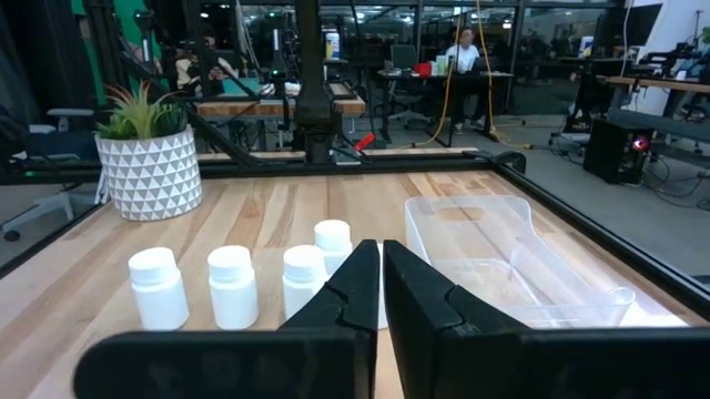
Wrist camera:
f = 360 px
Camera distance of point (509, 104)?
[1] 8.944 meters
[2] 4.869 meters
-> 2
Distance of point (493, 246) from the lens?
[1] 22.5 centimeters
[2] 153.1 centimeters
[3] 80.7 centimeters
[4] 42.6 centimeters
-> 4
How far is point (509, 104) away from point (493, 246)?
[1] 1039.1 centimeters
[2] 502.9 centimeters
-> 2
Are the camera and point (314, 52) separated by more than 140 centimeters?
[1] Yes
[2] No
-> 2
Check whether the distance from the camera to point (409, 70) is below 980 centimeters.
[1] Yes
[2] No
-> 1
